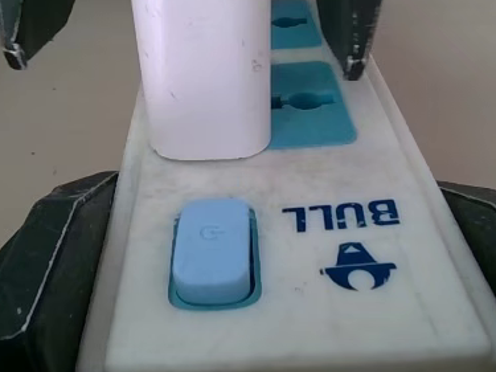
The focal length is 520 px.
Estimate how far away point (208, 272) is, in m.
0.07
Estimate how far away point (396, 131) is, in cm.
10.1
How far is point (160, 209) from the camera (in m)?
0.09
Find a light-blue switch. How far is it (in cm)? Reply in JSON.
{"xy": [212, 257], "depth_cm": 7.3}
